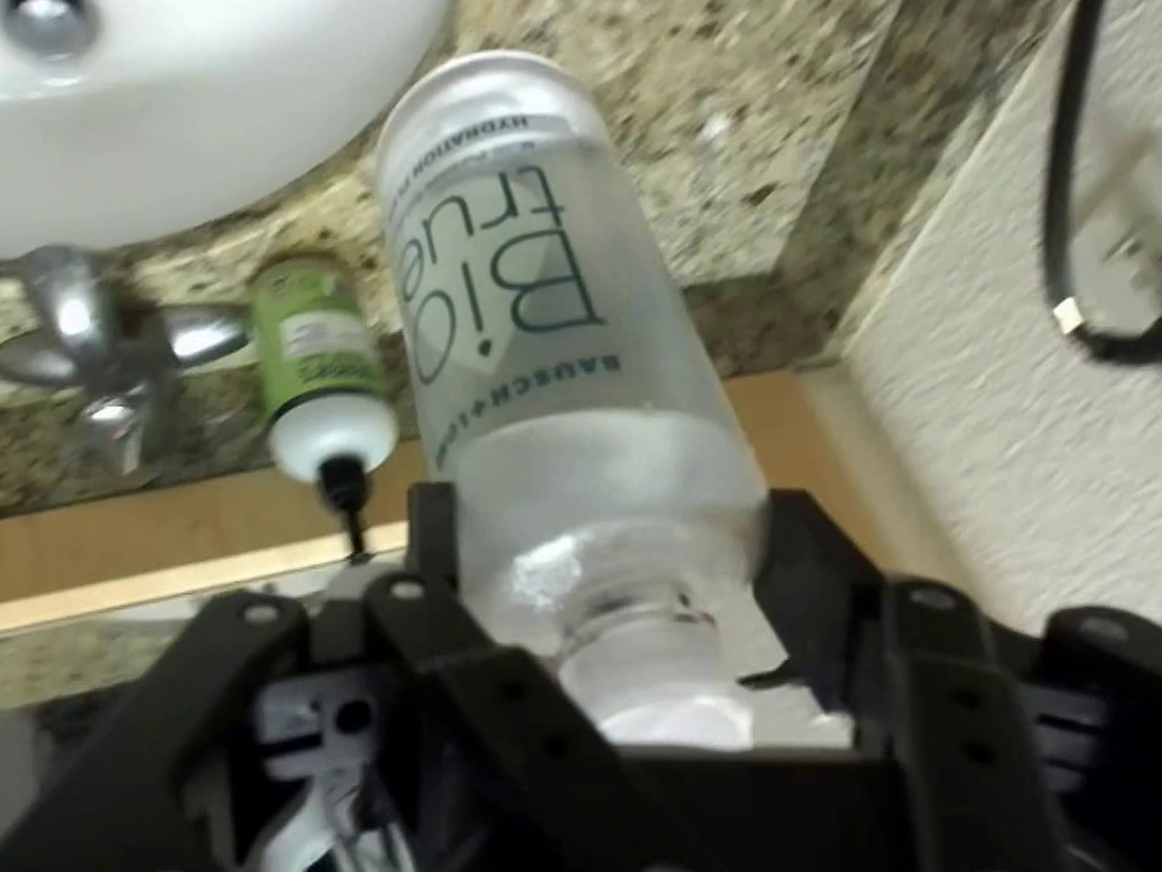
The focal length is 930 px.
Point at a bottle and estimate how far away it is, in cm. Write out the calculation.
Location: (581, 436)
Endpoints: (423, 448), (714, 372)
Apparent size = sqrt((714 - 423)**2 + (448 - 372)**2) = 301 px
Actual size ~ 5.5 cm
Depth = focal length * actual size / apparent size = 930 * 5.5 / 301 = 17.0 cm
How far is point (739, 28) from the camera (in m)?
0.49
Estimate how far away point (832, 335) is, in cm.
63.3
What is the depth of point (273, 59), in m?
0.45
